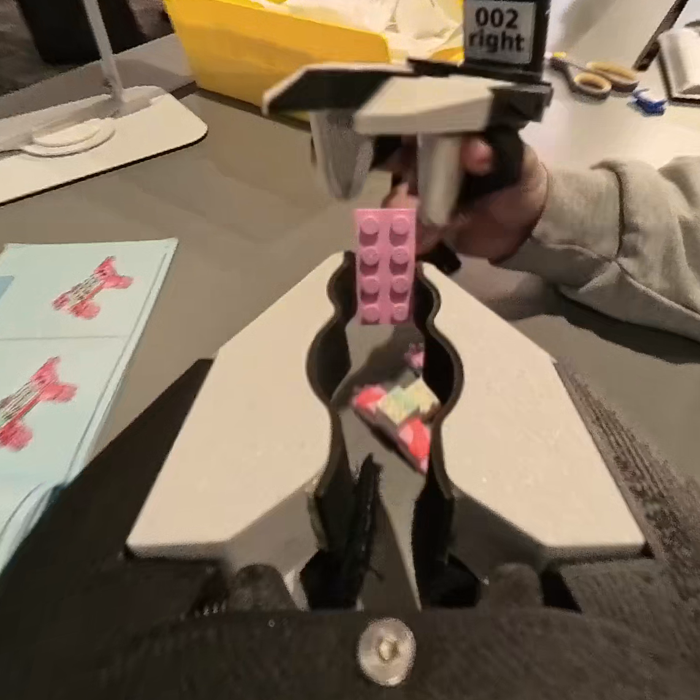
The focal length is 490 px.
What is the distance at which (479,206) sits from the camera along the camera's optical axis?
26.2 cm

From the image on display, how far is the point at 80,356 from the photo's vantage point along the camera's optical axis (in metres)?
0.313

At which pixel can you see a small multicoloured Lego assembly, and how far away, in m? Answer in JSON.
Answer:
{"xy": [399, 412], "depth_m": 0.243}

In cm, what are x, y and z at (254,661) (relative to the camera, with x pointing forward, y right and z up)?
(5.3, -0.9, -3.1)

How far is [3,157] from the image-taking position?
47.3 cm

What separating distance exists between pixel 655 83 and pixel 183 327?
625 mm

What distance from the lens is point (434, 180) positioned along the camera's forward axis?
193 millimetres

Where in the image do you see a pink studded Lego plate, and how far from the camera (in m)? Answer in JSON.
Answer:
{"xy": [385, 236], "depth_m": 0.127}

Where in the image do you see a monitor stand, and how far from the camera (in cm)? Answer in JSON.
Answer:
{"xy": [59, 141], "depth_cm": 47.3}

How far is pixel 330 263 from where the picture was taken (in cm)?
12.6

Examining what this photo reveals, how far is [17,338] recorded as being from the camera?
32.7 cm

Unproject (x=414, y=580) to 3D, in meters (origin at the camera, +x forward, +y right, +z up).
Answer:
(0.220, 0.030, -0.098)

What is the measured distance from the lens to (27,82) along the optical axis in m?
2.336

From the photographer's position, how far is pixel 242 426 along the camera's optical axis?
8.4 centimetres
